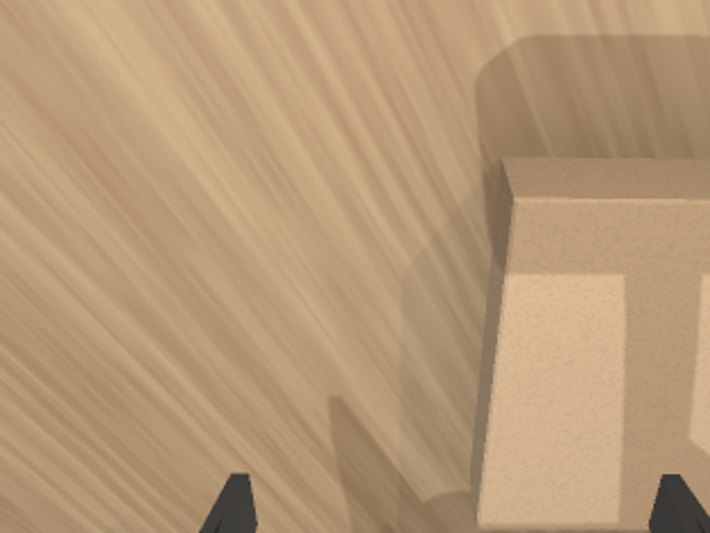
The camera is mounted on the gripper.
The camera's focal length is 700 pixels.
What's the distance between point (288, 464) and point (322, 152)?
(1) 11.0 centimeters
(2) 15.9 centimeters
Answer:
(1)
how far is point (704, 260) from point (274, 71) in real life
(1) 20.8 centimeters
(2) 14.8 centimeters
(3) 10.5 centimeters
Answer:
(3)
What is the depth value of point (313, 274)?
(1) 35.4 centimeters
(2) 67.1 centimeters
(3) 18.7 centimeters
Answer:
(3)
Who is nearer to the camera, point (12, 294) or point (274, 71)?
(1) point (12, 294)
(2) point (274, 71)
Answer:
(2)
